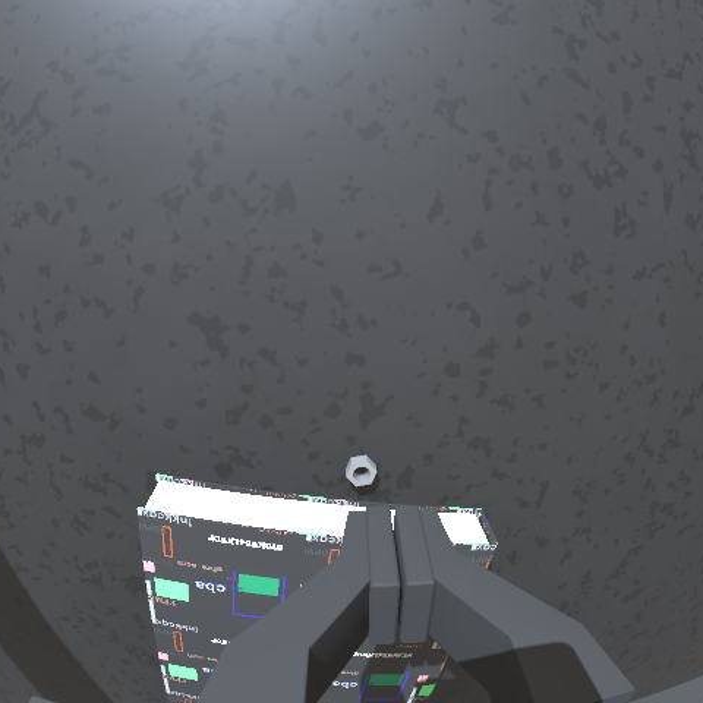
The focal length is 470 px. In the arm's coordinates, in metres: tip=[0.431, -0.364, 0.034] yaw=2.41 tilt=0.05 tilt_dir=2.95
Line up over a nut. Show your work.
Nut: pixel (365, 476)
Spot straight below the gripper: (370, 434)
Gap right in the picture ≈ -0.002 m
Gap up in the picture ≈ -0.015 m
Picture right, in the arm's axes = (cos(yaw), sin(yaw)) = (cos(2.41), sin(2.41)) = (-0.744, 0.668)
Picture up, in the arm's axes = (-sin(yaw), cos(yaw)) = (-0.668, -0.744)
Move = gap right · picture right + gap up · picture up = -0.002 · (-0.744, 0.668) + (-0.015) · (-0.668, -0.744) = (0.012, 0.010) m
New position = tip + move = (0.431, -0.364) + (0.012, 0.010) = (0.443, -0.354) m
Length of the move = √(0.012² + 0.010²) = 0.016 m
Lined up before moving (within 0.02 m)? 0.016 < 0.02, so yes
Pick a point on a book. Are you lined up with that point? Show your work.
Book: pixel (257, 563)
Spot straight below the gripper: (370, 434)
Gap right in the picture ≈ -0.041 m
Gap up in the picture ≈ -0.038 m
Picture right, in the arm's axes = (cos(yaw), sin(yaw)) = (cos(2.41), sin(2.41)) = (-0.744, 0.668)
Picture up, in the arm's axes = (-sin(yaw), cos(yaw)) = (-0.668, -0.744)
Move = gap right · picture right + gap up · picture up = -0.041 · (-0.744, 0.668) + (-0.038) · (-0.668, -0.744) = (0.056, 0.001) m
New position = tip + move = (0.431, -0.364) + (0.056, 0.001) = (0.487, -0.363) m
Length of the move = √(0.056² + 0.001²) = 0.056 m
Lined up (within 0.02 m)? 0.056 ≥ 0.02, so no
